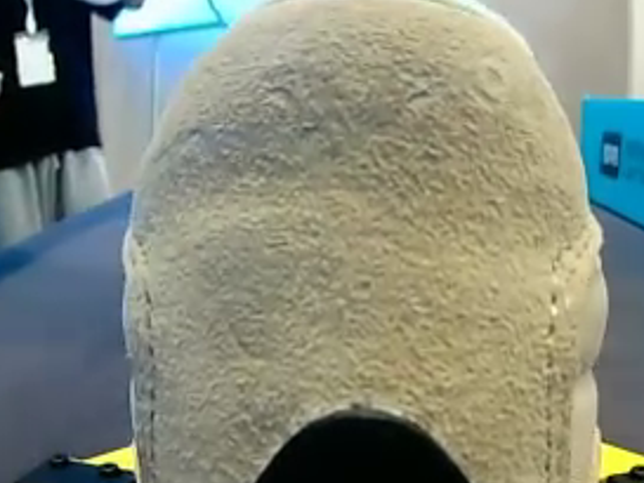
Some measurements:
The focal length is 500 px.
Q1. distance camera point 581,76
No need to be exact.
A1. 150 centimeters.

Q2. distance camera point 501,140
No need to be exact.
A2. 7 centimeters.

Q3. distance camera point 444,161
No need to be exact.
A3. 6 centimeters.

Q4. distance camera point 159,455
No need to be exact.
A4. 7 centimeters.

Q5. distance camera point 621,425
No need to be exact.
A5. 16 centimeters.

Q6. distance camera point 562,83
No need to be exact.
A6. 156 centimeters.

